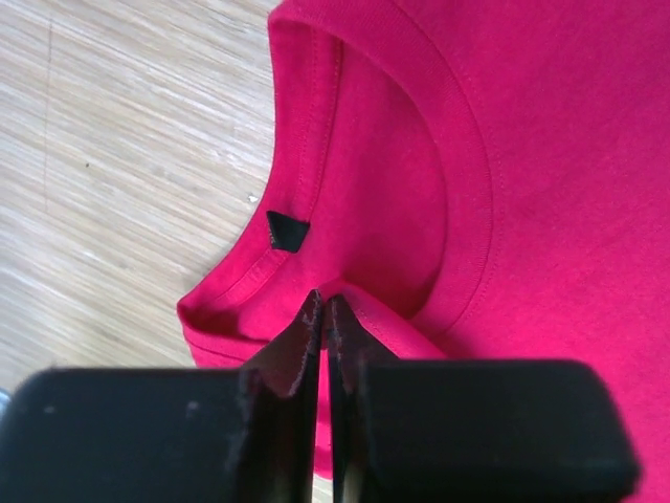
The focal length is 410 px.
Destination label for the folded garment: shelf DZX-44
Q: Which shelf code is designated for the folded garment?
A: DZX-44
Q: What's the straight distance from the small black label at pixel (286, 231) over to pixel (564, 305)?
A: Just about 11.3cm.
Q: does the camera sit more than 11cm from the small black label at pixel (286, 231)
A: yes
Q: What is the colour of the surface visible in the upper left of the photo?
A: Light beige
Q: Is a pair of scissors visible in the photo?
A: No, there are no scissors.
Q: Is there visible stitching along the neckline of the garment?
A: Yes, stitching is visible along the neckline.
